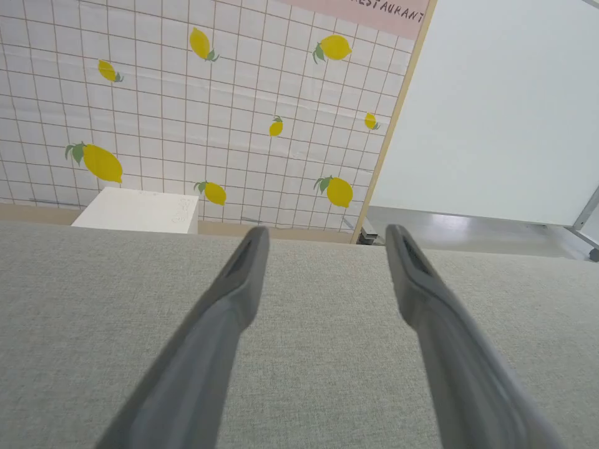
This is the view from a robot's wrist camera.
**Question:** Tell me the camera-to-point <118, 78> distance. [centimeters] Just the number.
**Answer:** 63.9

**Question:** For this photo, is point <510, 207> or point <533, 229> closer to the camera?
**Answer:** point <510, 207>

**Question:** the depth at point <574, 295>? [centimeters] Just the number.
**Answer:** 35.7

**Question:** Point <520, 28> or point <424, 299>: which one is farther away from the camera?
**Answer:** point <520, 28>

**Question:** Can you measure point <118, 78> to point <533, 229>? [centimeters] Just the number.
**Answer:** 174.1

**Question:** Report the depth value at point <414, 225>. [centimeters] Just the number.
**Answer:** 119.0

